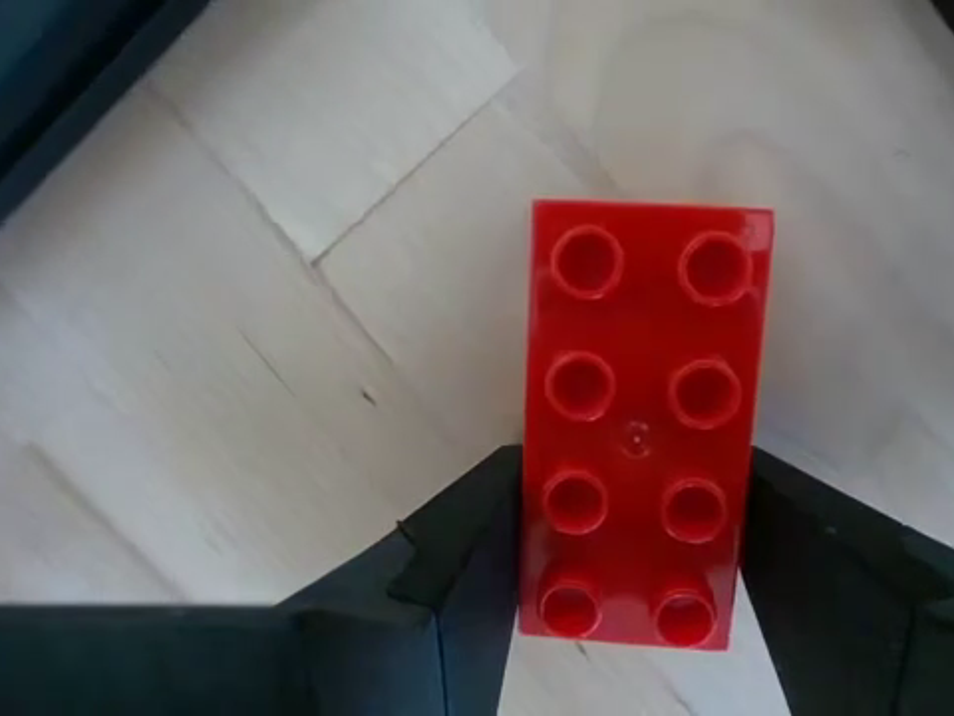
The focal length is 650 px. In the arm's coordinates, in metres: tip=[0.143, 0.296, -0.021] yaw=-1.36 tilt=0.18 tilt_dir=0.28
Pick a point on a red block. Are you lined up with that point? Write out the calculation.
Red block: at (648, 271)
Where the gripper would land: (620, 478)
Gap right in the image ≈ 0.001 m
Gap up in the image ≈ 0.035 m
Image right, in the arm's axes = (cos(yaw), sin(yaw)) = (cos(-1.36), sin(-1.36)) = (0.209, -0.978)
Image up, in the arm's axes = (-sin(yaw), cos(yaw)) = (0.978, 0.209)
Move = gap right · image right + gap up · image up = 0.001 · (0.209, -0.978) + 0.035 · (0.978, 0.209) = (0.034, 0.006) m
New position = tip + move = (0.143, 0.296) + (0.034, 0.006) = (0.177, 0.302) m
Length of the move = √(0.034² + 0.006²) = 0.035 m
Lined up (within 0.02 m)? 0.035 ≥ 0.02, so no
